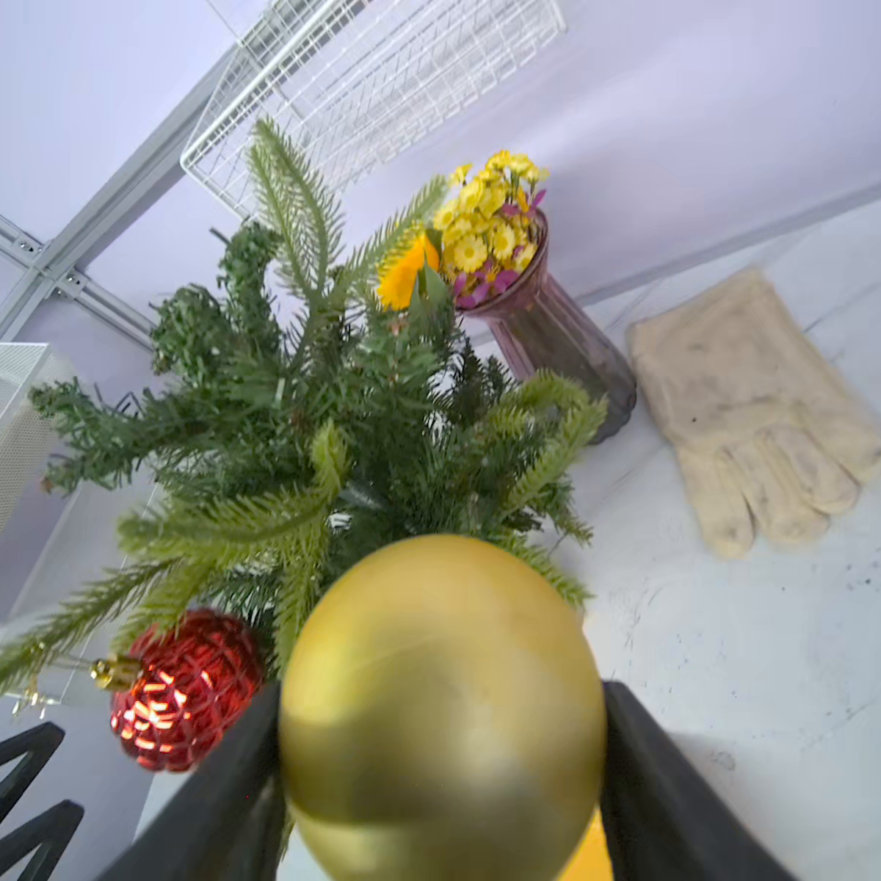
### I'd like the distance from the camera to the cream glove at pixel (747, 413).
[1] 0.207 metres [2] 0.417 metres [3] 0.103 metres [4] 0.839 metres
2

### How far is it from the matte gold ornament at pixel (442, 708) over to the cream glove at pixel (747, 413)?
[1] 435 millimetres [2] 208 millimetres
1

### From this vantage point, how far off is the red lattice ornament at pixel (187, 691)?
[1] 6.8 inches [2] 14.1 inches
1

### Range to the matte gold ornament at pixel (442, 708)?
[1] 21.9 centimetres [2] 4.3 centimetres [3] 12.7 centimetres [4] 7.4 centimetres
4

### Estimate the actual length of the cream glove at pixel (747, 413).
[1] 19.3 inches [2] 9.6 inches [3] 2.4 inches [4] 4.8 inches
2

